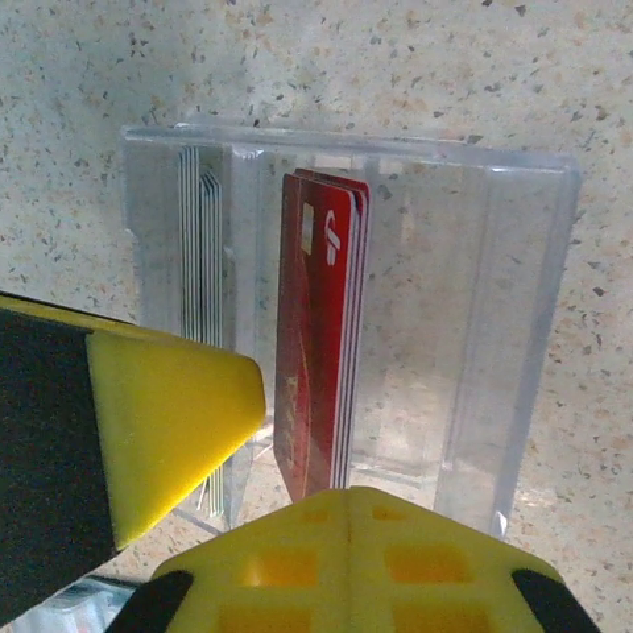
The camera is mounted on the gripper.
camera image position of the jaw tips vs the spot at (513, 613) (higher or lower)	higher
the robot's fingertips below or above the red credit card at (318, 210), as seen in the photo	below
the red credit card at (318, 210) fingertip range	6.2 centimeters
